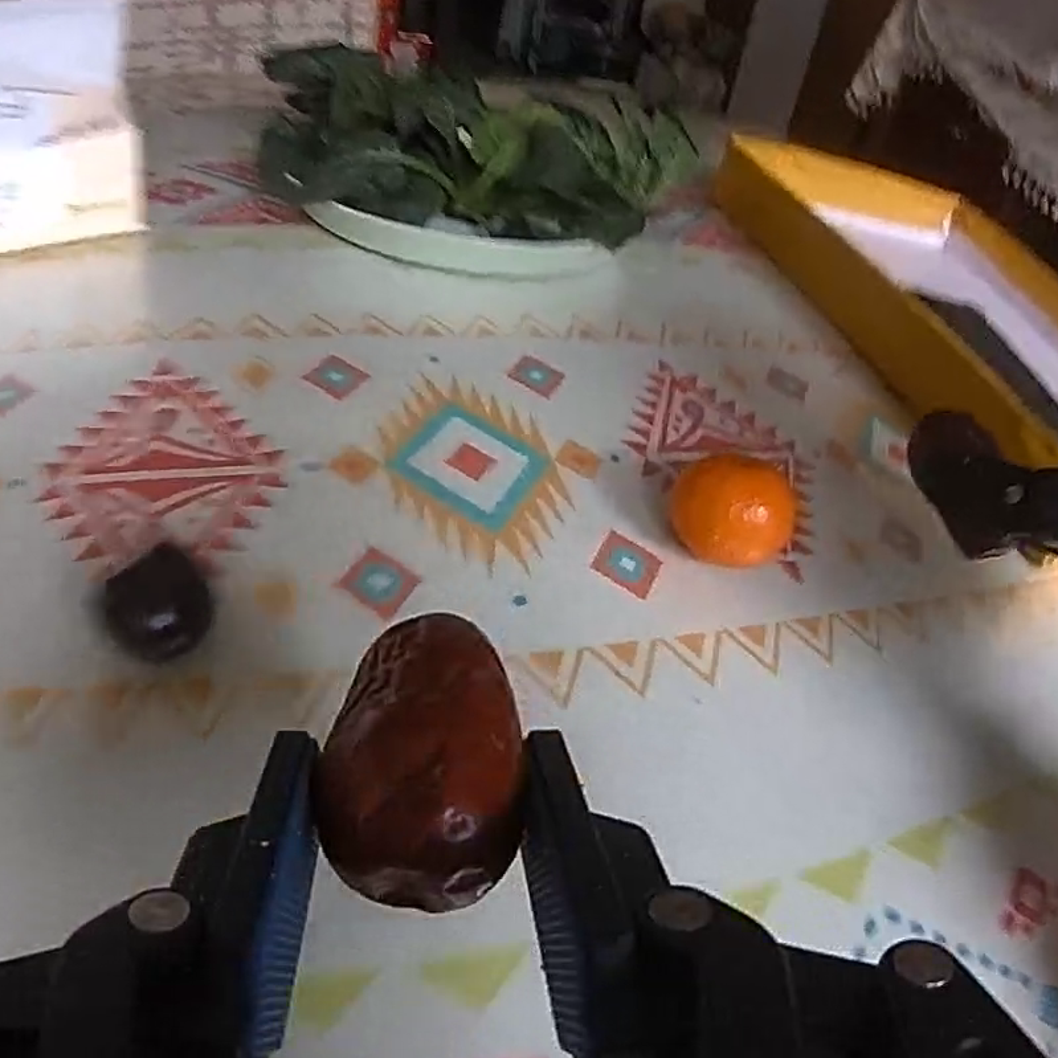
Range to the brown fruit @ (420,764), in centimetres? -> Around 10.1 centimetres.
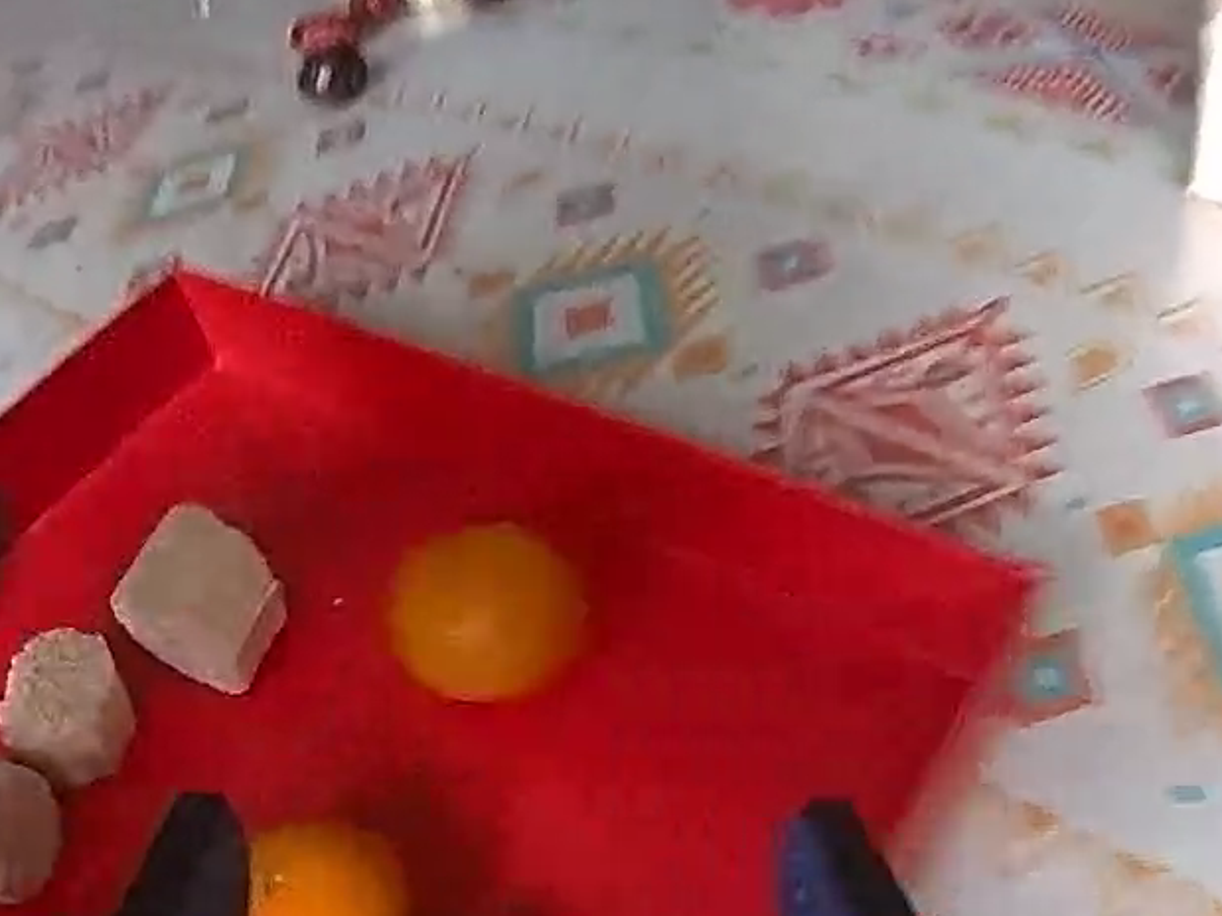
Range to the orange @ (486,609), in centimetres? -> Around 21.5 centimetres.
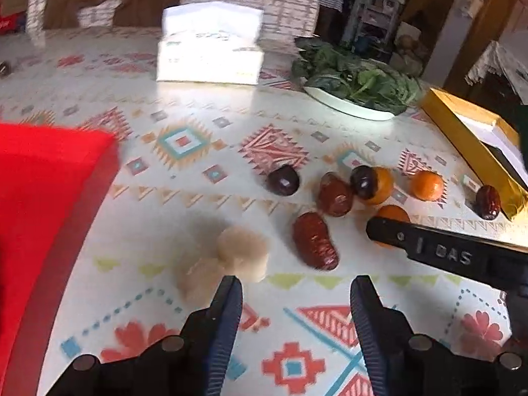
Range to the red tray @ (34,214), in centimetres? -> Around 17.1 centimetres.
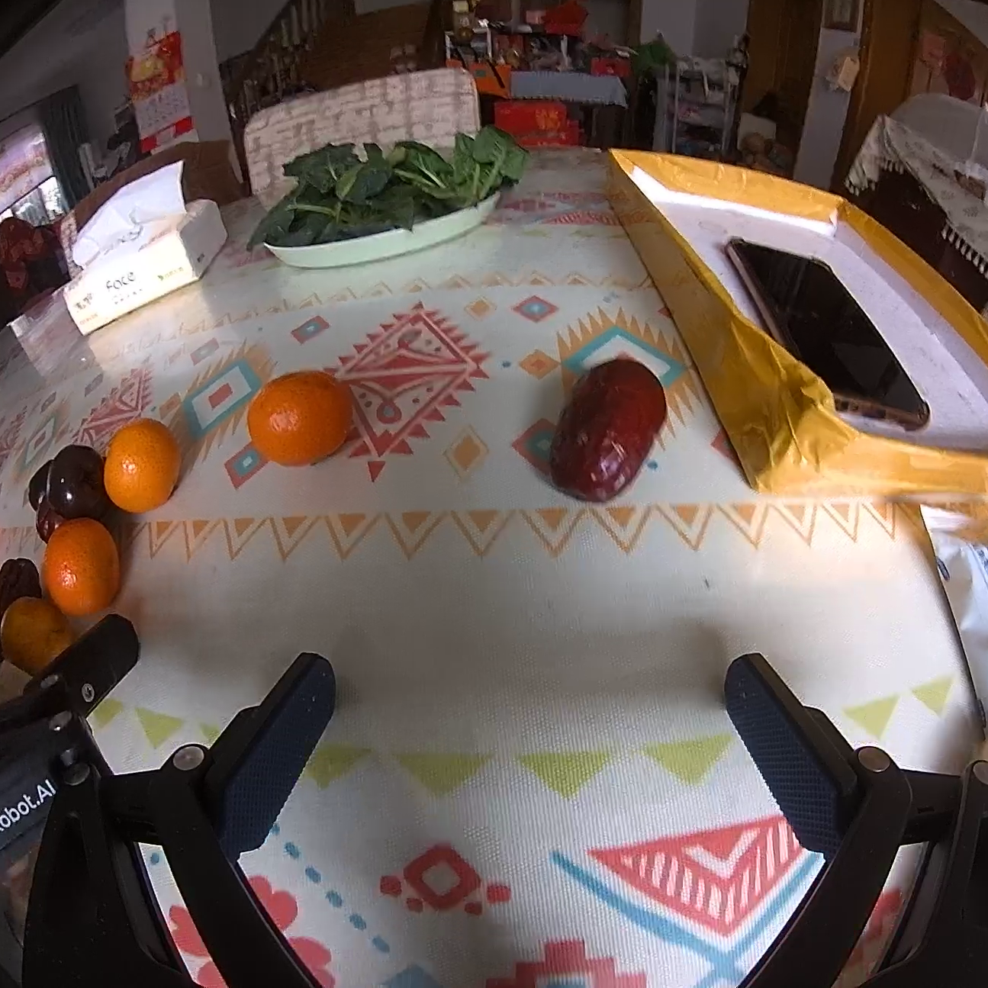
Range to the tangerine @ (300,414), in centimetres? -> Around 13.0 centimetres.
